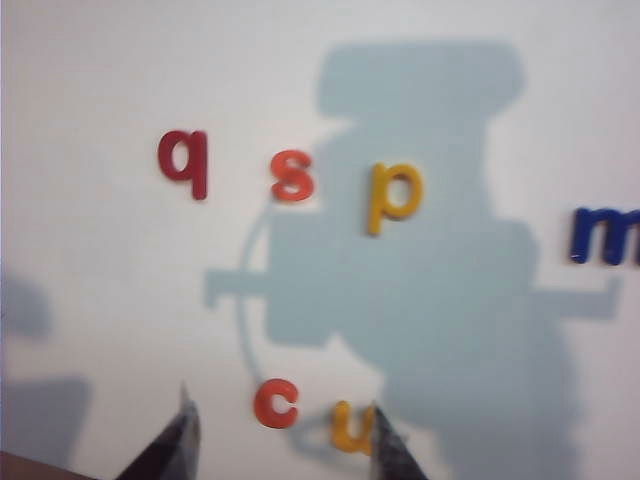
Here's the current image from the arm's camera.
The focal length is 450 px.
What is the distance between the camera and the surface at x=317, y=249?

215 millimeters

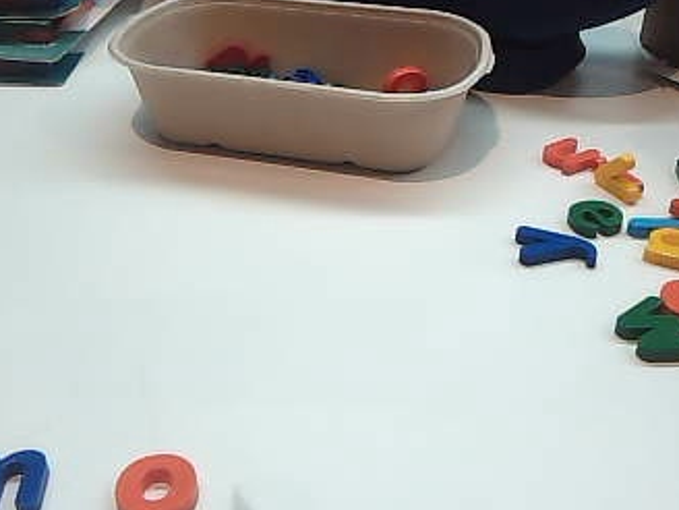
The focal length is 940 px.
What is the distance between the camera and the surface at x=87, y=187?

443 millimeters

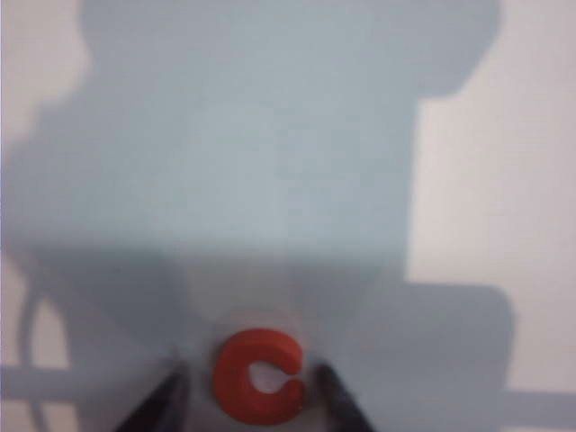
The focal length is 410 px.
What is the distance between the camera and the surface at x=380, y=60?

82 millimeters

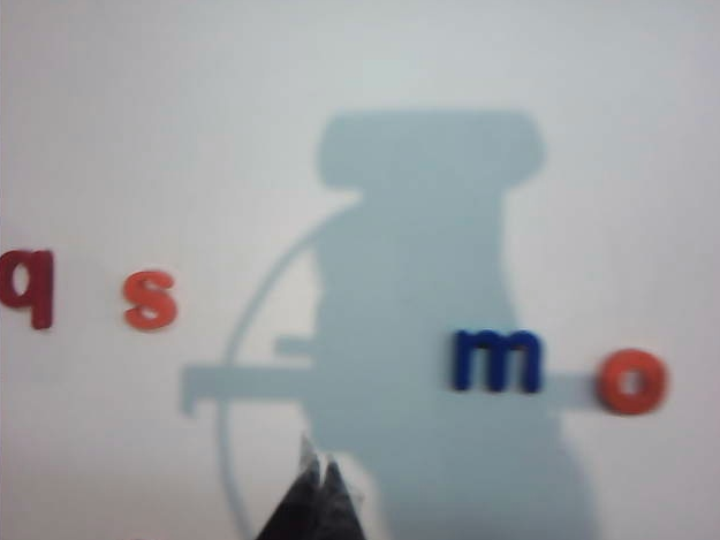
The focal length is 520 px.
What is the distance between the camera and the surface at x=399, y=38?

203 millimeters

